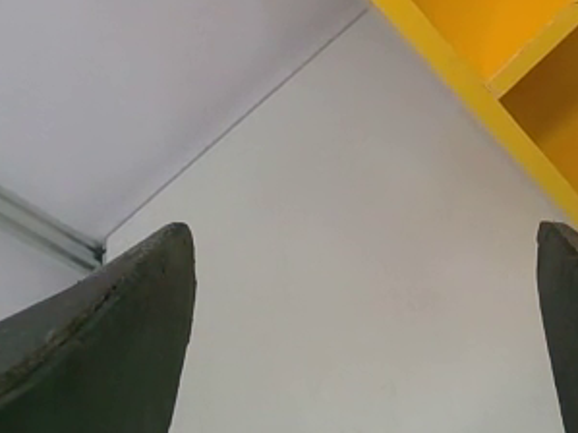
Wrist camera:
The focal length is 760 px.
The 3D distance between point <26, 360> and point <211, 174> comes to 30.2 inches.
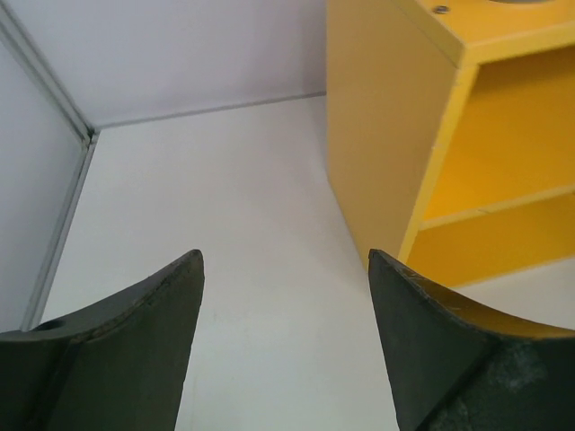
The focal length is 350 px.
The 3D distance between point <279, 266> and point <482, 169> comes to 11.3 inches.
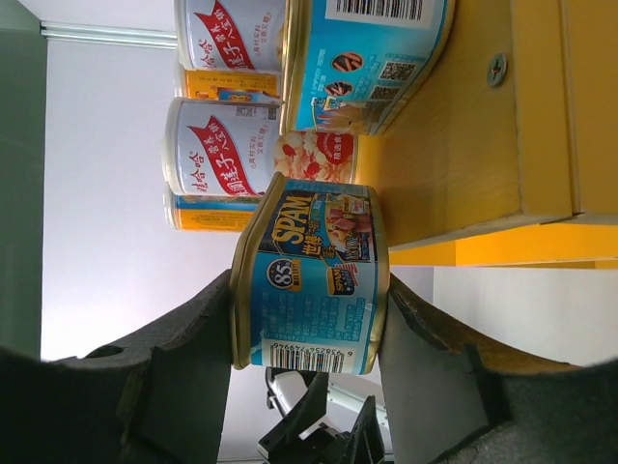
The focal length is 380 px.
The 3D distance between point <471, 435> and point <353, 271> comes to 2.6 inches.
